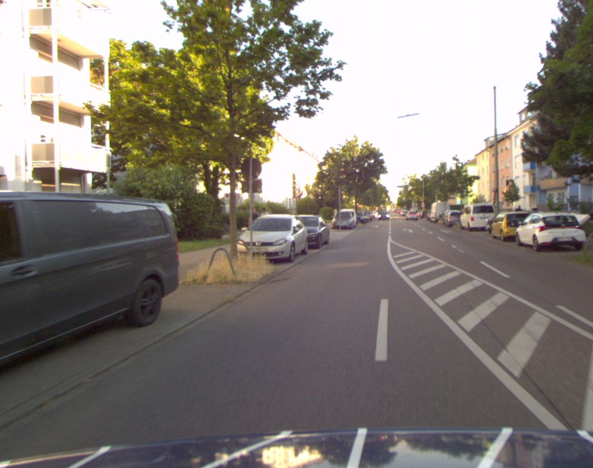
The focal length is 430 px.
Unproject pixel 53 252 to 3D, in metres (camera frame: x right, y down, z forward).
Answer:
(-2.45, 0.18, 4.95)

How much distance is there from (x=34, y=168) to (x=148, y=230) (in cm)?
1542

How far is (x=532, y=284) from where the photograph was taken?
883 centimetres

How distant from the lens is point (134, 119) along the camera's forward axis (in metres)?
9.04

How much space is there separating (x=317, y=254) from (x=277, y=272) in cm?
467

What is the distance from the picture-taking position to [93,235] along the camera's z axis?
559cm

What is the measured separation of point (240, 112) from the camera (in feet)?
37.0

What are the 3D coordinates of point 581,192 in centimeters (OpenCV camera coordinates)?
(2646, -377, 3565)

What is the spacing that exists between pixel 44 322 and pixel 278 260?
847 centimetres

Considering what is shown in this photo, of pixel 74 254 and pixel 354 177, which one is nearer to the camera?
pixel 74 254

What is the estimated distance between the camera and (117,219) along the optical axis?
19.9 feet

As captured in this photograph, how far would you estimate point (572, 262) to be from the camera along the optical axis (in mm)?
12298

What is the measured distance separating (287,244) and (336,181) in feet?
102

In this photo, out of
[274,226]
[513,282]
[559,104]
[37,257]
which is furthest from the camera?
[274,226]

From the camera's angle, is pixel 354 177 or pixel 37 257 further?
pixel 354 177

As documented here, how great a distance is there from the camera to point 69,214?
208 inches

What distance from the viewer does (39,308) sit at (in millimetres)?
4781

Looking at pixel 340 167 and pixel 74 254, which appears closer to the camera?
pixel 74 254

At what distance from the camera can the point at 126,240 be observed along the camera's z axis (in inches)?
244

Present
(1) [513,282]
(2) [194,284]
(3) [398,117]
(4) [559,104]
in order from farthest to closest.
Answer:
1. (3) [398,117]
2. (4) [559,104]
3. (2) [194,284]
4. (1) [513,282]

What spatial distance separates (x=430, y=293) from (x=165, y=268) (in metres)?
4.78

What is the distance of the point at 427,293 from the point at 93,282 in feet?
18.4

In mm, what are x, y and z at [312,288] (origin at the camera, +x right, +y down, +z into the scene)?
(454, 1194, 9637)
